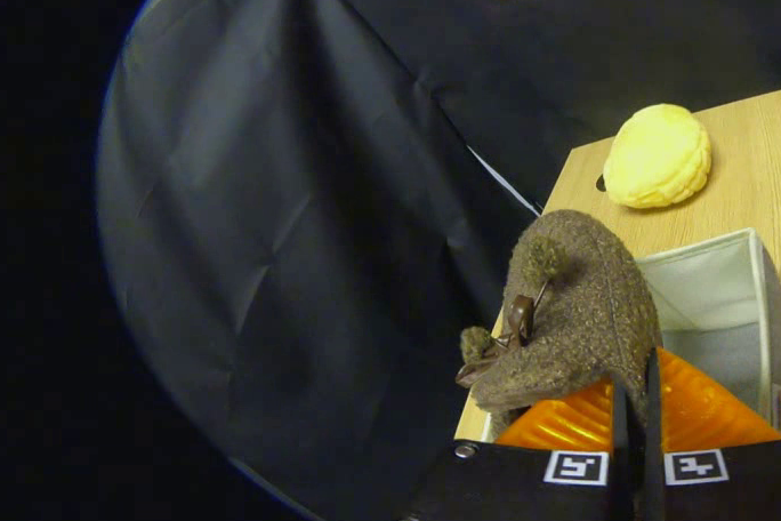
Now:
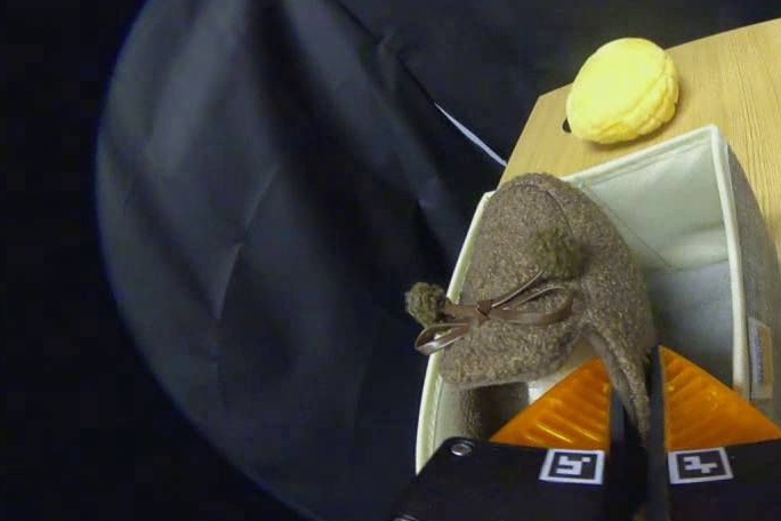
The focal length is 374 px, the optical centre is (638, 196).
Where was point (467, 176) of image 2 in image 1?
[496, 220]
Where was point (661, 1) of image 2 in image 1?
[694, 57]
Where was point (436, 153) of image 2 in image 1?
[467, 194]
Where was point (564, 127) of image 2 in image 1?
[598, 185]
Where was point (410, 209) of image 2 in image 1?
[438, 246]
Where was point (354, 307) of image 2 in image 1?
[378, 337]
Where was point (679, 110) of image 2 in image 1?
[711, 179]
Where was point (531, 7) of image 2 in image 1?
[568, 58]
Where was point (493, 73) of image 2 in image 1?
[527, 119]
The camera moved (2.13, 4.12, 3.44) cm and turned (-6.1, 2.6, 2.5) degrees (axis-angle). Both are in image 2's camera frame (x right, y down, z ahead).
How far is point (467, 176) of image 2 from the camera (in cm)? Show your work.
Same point in image 1: (496, 220)
Lens distortion: too large to triangulate
Depth: about 89.1 cm
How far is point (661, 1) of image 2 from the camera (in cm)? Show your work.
Same point in image 1: (694, 57)
Lens distortion: too large to triangulate
Depth: about 60.8 cm
